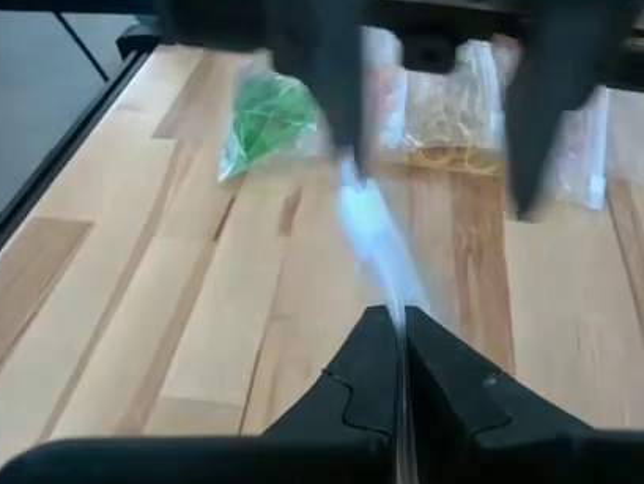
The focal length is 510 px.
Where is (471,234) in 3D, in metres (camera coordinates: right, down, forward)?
(0.095, -0.005, 0.318)

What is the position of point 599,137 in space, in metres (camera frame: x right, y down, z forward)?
(0.200, -0.075, 0.357)

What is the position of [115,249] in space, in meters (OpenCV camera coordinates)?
(-0.129, 0.005, 0.329)

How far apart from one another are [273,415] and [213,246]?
12.0 centimetres

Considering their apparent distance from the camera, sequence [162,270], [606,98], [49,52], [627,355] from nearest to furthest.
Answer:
[627,355], [162,270], [606,98], [49,52]

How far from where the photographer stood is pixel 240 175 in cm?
36.9

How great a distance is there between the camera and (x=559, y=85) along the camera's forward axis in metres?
0.142

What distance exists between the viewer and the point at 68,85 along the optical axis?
204.2 centimetres

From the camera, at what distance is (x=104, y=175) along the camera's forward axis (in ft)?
1.242

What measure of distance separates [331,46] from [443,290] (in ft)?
0.615

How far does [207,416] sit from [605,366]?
20.2cm

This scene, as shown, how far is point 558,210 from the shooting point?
1.070 ft

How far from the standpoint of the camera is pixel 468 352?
8.1 centimetres

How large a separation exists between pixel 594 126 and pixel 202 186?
28.7 centimetres

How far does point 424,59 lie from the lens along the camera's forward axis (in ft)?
0.548

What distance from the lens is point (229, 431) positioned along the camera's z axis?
247mm

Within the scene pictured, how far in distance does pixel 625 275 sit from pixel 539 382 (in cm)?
9.4

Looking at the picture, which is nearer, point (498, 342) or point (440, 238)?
point (498, 342)

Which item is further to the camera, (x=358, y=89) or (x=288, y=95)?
(x=288, y=95)

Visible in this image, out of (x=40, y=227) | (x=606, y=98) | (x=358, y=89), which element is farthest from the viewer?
(x=606, y=98)

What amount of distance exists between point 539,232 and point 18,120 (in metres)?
2.061

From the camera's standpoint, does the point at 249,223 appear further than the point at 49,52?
No

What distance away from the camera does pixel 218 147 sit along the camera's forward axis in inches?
15.48
